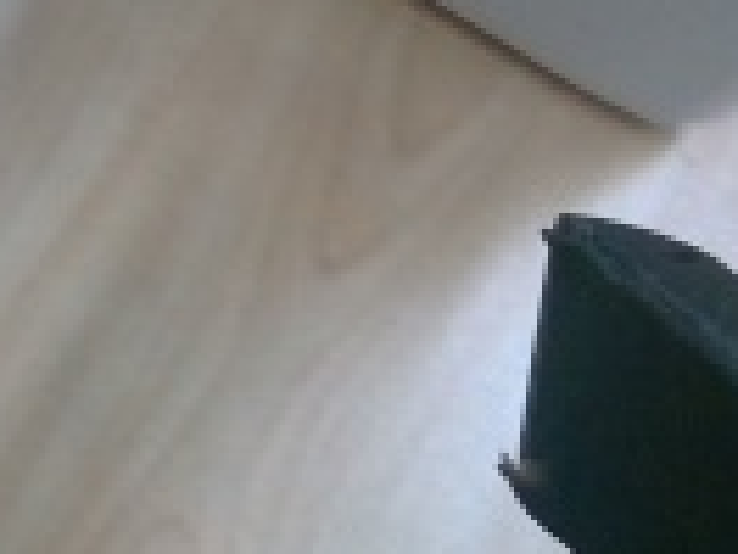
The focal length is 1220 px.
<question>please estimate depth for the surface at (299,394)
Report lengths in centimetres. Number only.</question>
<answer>21.6</answer>
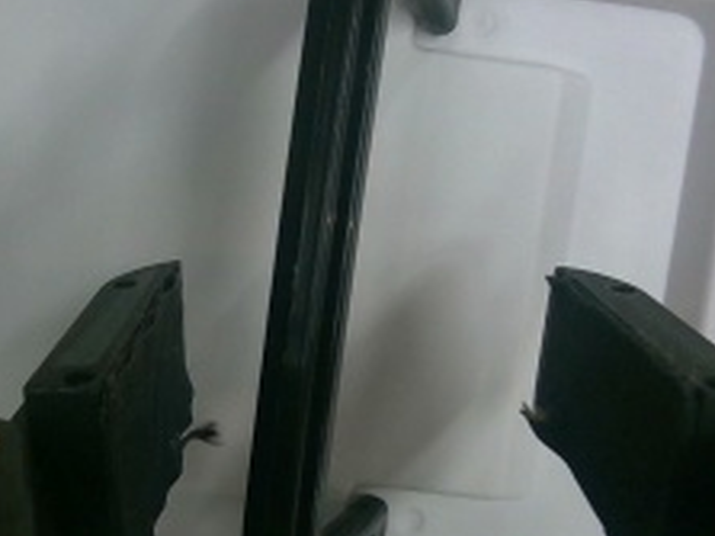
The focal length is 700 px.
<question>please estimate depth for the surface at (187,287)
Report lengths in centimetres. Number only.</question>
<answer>14.0</answer>
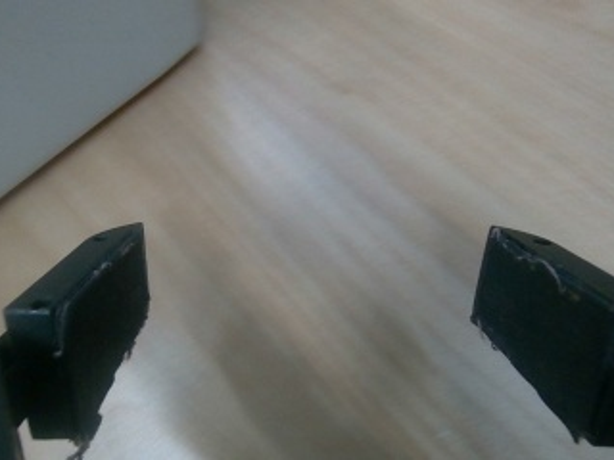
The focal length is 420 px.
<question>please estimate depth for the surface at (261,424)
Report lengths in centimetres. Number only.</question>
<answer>11.5</answer>
